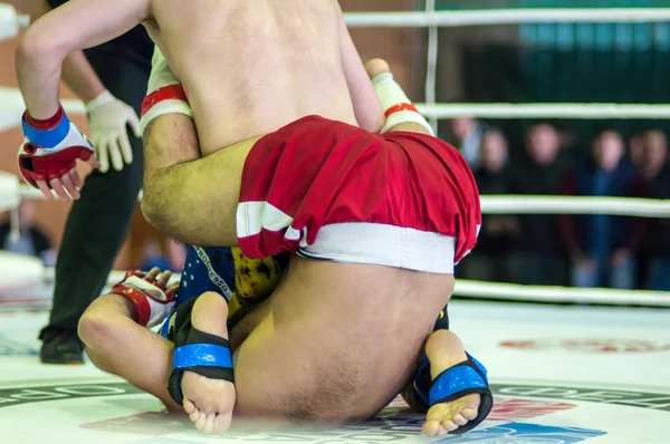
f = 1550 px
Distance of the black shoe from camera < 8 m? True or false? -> true
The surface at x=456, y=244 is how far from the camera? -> 3.38 m
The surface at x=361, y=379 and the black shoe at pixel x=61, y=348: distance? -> 1.26 m
